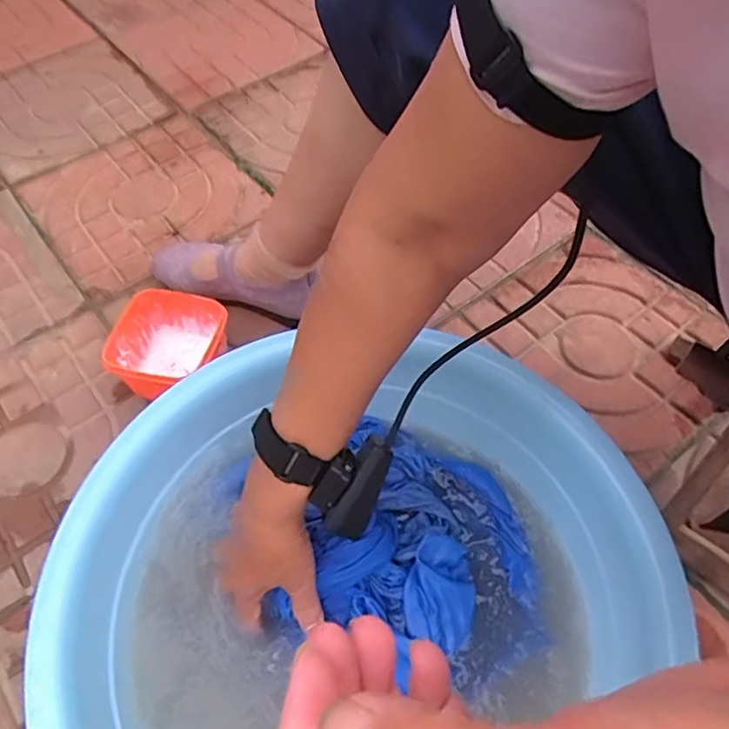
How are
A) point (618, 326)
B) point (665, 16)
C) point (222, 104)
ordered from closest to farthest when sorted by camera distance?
point (665, 16) < point (618, 326) < point (222, 104)

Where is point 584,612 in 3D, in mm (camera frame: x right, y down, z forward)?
(175, 198, 483)

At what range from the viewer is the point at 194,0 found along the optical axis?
1.145m

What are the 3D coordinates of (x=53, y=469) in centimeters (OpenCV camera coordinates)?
(-32.5, 11.0, 63.4)

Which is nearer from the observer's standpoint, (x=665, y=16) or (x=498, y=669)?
(x=665, y=16)

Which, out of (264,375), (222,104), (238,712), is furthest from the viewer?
(222,104)

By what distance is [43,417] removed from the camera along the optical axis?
67.2cm

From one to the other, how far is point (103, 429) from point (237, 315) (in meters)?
0.202

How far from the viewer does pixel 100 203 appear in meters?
0.853

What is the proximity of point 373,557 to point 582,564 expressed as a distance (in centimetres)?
17.3

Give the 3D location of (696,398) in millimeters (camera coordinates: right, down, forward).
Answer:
(368, 38, 673)

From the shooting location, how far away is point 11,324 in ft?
2.409

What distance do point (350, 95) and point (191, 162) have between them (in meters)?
0.491

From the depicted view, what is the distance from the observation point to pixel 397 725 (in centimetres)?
10.9

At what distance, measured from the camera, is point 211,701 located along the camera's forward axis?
44.4 cm

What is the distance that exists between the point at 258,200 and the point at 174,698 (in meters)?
0.622

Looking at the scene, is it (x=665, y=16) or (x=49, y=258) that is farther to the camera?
(x=49, y=258)

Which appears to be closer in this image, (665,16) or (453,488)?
(665,16)

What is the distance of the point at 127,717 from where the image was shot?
0.422 m

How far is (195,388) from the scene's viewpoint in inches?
20.29

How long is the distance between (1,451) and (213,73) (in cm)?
71.4

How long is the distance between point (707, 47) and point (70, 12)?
1.315 m

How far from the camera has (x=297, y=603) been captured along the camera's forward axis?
17.26 inches
